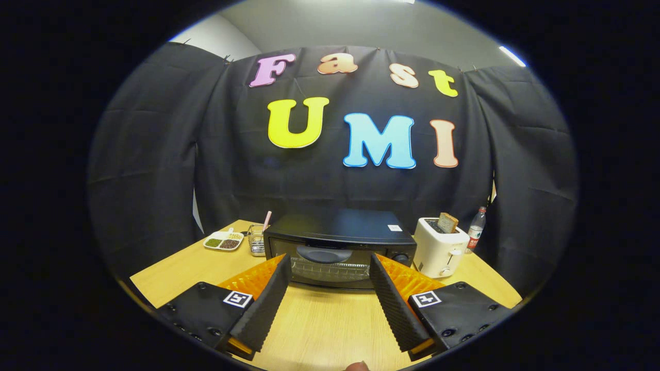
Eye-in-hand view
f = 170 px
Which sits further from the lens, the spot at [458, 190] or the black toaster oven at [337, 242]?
The spot at [458, 190]
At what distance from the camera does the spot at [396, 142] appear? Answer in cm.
Roughly 76.9 cm
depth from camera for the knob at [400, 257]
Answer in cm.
Roughly 28.2 cm
